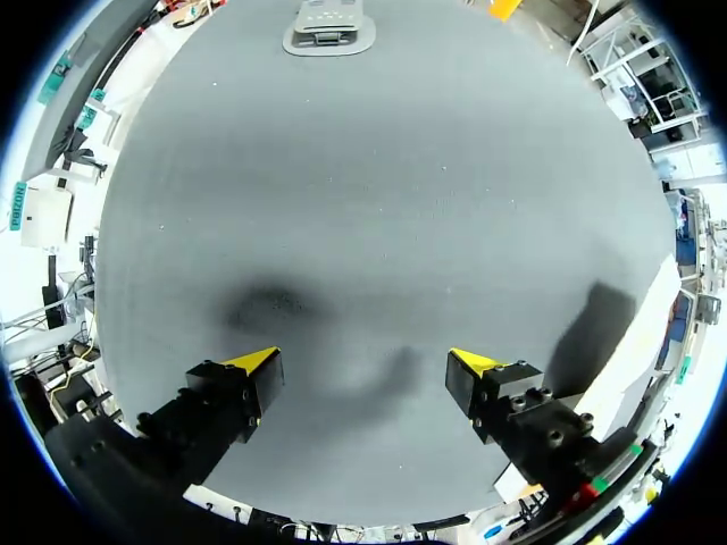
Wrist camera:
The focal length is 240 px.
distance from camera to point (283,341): 14.8 cm.
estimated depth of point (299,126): 14.2 cm.
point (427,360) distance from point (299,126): 18.7 cm.
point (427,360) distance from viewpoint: 15.6 cm.
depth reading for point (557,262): 16.2 cm.
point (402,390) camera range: 15.6 cm.
